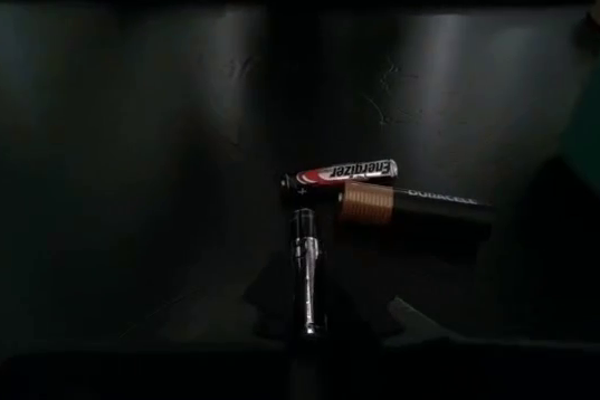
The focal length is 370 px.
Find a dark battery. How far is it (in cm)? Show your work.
Position in the image: (310, 186)
Edge pixels: (282, 192), (397, 170)
Span in the image = √((397 − 282)² + (192 − 170)²) = 117 px
Real span ≈ 4.1 cm
Distance from the camera = focal length × real span / span in the image = 370 × 4.1 / 117 = 13.0 cm
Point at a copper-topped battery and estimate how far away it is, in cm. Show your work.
Position in the image: (364, 200)
Edge pixels: (339, 200), (392, 206)
Span in the image = √((392 − 339)² + (206 − 200)²) = 53 px
Real span ≈ 1.6 cm
Distance from the camera = focal length × real span / span in the image = 370 × 1.6 / 53 = 11.2 cm
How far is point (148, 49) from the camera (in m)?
0.20
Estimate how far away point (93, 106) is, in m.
0.16
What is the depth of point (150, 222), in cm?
11.5
